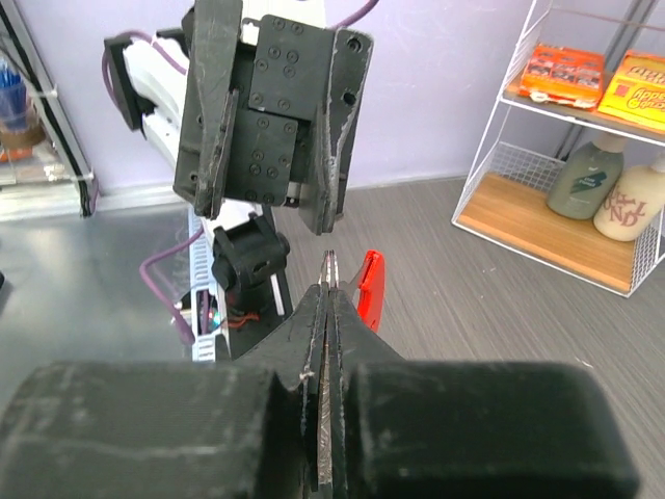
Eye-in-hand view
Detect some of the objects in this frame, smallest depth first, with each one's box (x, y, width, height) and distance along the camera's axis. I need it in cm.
- yellow candy box: [597, 51, 68, 81]; 50.9 cm
- orange candy package: [518, 45, 86, 64]; 54.8 cm
- cream bottle: [593, 153, 72, 88]; 65.0 cm
- blue pen cup: [0, 82, 37, 51]; 66.8 cm
- green bottle: [547, 132, 81, 87]; 67.9 cm
- white wire shelf rack: [452, 0, 213, 297]; 77.1 cm

